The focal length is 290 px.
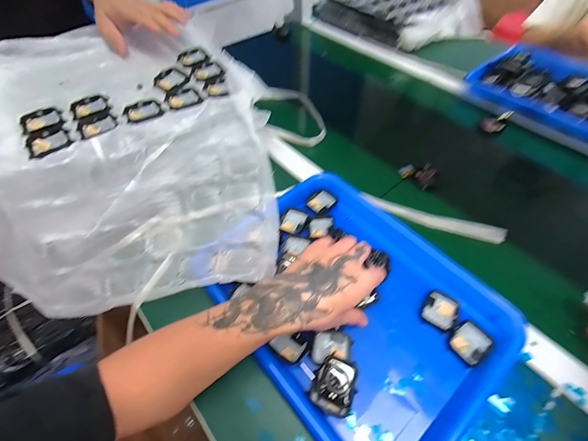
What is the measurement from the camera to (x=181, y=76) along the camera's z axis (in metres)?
0.440

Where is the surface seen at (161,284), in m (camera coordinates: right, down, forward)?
(-0.170, 0.082, 0.375)

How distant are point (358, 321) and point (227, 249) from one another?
0.181 meters

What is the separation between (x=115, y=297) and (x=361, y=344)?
0.319m

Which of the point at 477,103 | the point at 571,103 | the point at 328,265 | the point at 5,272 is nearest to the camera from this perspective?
the point at 328,265

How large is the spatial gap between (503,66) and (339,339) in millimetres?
665

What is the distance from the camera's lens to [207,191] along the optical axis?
417mm

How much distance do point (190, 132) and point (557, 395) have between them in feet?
1.699

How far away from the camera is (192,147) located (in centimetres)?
40.7

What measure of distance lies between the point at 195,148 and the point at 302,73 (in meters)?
0.682

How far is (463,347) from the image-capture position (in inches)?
12.92

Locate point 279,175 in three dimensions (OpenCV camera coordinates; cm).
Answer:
(-2.6, -8.0, 52.3)

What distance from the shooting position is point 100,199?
361 mm

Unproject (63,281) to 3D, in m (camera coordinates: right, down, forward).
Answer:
(-0.307, 0.081, 0.390)

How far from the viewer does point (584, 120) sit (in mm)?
521

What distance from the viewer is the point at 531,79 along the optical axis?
61.3 centimetres

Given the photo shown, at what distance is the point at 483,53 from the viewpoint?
2.515 ft

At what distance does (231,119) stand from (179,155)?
0.288 feet

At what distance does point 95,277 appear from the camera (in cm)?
39.8

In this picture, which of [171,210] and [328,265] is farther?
[171,210]

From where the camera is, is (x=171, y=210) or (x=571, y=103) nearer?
(x=171, y=210)

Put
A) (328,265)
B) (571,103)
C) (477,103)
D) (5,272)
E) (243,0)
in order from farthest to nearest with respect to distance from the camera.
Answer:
(243,0) → (477,103) → (571,103) → (5,272) → (328,265)
